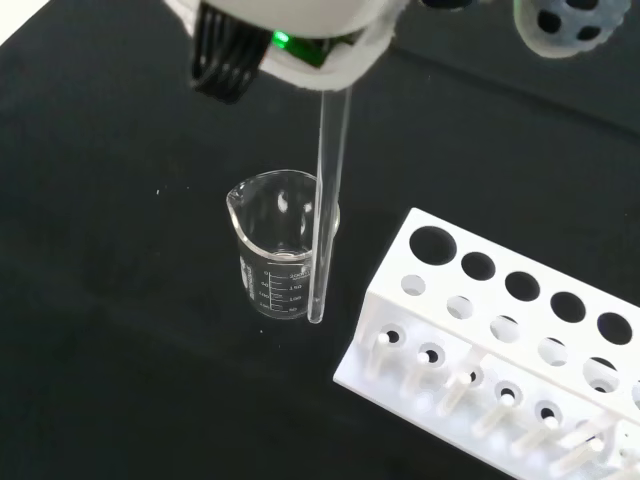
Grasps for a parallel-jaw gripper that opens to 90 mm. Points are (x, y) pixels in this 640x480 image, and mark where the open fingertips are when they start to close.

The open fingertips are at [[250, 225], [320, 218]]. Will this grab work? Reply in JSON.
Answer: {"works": false, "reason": "too_narrow"}

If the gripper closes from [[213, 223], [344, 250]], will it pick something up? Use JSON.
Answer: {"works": true}

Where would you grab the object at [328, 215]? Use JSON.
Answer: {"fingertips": [[215, 238], [352, 231]]}

